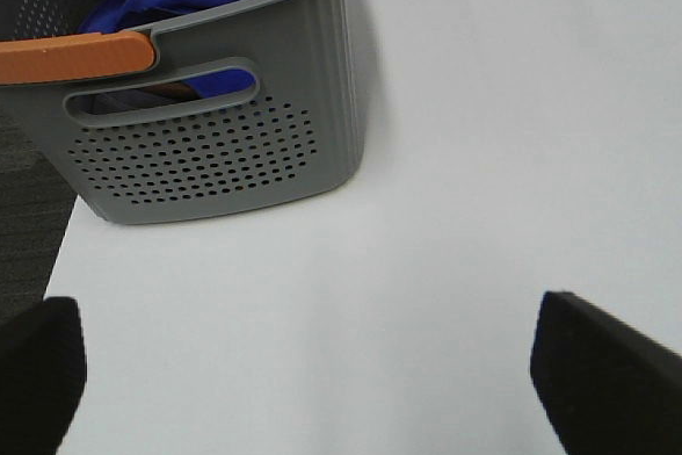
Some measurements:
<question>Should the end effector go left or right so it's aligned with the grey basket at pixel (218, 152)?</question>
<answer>left</answer>
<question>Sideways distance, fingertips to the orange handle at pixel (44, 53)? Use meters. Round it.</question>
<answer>left by 0.14 meters</answer>
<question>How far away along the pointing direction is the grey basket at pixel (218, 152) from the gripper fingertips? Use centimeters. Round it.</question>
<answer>28 centimeters</answer>
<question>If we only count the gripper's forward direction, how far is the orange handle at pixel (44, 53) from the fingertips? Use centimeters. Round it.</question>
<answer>22 centimeters</answer>
